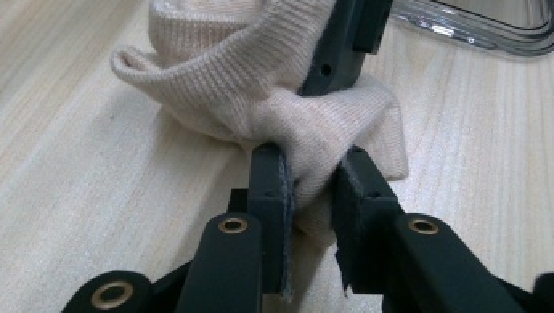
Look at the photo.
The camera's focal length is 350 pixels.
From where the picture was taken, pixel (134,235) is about 10.5 centimetres away.
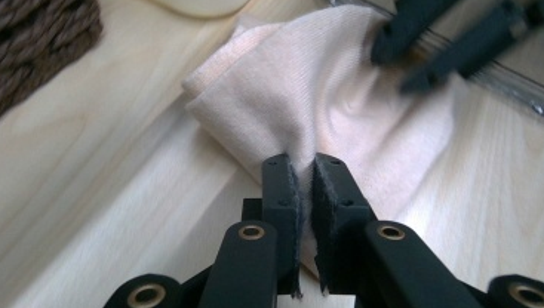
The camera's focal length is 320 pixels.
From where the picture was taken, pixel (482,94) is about 16.0 centimetres away.
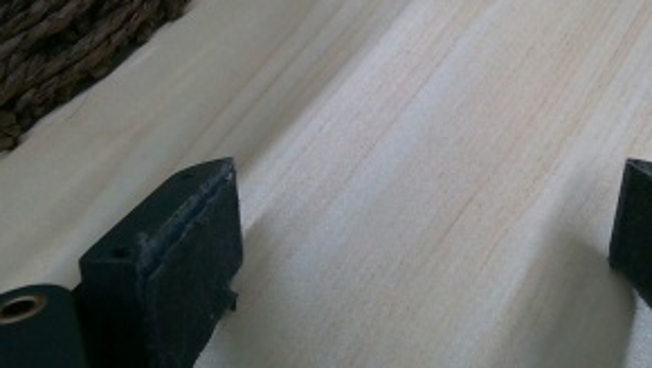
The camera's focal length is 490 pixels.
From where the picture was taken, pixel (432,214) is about 10.7 centimetres away.
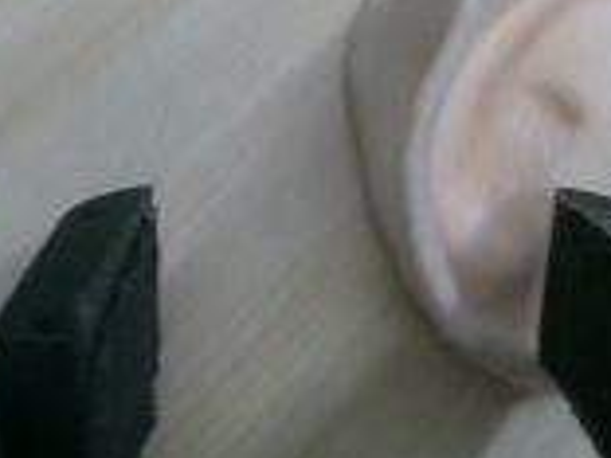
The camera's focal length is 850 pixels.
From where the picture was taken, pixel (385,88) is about 11.4 centimetres away.
